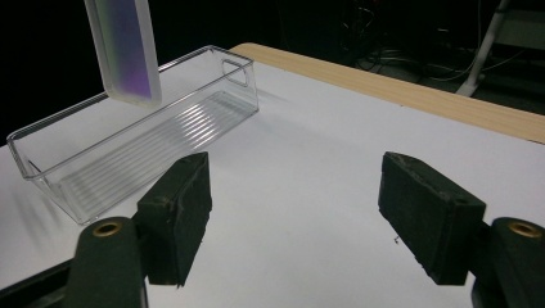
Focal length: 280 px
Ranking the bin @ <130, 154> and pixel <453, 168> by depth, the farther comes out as the bin @ <130, 154>.
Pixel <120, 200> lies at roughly 29 centimeters from the camera.
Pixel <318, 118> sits 36 centimeters from the camera.
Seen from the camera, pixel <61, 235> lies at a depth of 27 centimeters.
